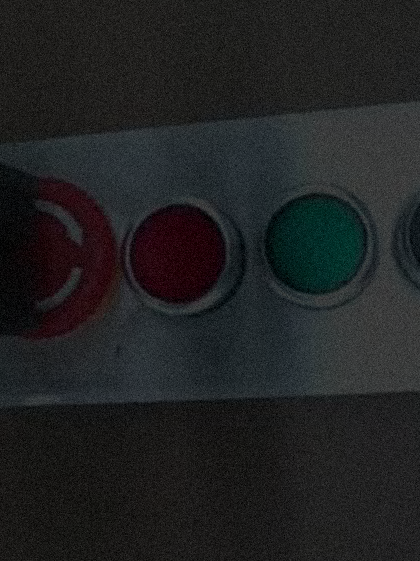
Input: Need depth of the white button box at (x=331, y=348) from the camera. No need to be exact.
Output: 189 mm
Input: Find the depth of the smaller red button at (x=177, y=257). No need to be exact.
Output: 188 mm
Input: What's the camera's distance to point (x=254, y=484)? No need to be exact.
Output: 258 mm
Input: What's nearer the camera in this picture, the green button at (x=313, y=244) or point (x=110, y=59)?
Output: the green button at (x=313, y=244)
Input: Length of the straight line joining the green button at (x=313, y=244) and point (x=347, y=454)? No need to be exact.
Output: 96 mm
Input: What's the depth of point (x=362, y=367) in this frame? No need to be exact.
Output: 188 mm
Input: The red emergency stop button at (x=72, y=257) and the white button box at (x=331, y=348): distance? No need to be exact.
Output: 66 mm
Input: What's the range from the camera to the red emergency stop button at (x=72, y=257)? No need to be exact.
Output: 184 mm
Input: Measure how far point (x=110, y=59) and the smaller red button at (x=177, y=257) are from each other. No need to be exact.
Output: 124 mm
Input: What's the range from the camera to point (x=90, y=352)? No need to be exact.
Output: 201 mm
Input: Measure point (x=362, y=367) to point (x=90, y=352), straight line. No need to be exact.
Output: 69 mm
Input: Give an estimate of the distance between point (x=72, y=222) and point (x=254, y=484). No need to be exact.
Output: 119 mm
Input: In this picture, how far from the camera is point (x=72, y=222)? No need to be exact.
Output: 185 mm
